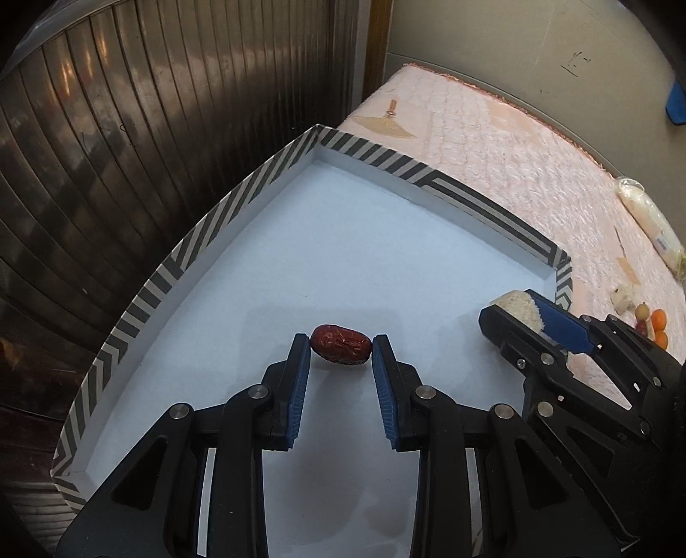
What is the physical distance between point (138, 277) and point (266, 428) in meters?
0.261

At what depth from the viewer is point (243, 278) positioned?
0.512ft

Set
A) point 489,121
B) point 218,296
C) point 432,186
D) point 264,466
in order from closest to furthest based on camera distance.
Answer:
1. point 264,466
2. point 218,296
3. point 432,186
4. point 489,121

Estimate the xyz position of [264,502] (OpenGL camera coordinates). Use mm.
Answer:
(-39, -116, -97)

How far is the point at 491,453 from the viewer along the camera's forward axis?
0.055m

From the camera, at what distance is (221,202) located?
0.456ft

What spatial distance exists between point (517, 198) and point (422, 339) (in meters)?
0.192

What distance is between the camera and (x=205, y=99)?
21.3 centimetres

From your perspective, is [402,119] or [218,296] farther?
[402,119]

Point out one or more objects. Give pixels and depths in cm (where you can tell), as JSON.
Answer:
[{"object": "white bag", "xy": [652, 223]}, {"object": "dark slatted wall", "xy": [129, 129]}, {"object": "rice cake", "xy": [517, 305], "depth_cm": 12.0}, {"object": "red date", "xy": [340, 350], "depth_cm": 11.4}]

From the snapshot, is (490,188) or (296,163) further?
(490,188)

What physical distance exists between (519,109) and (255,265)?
0.578 m

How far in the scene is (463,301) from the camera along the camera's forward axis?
15.7 cm

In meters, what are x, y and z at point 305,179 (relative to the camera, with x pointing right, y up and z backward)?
(-0.026, 0.079, -0.197)

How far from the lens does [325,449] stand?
114 mm

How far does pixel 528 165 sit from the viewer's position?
25.2cm

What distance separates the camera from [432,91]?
33.3 cm

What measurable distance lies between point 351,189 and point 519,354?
16.0 centimetres
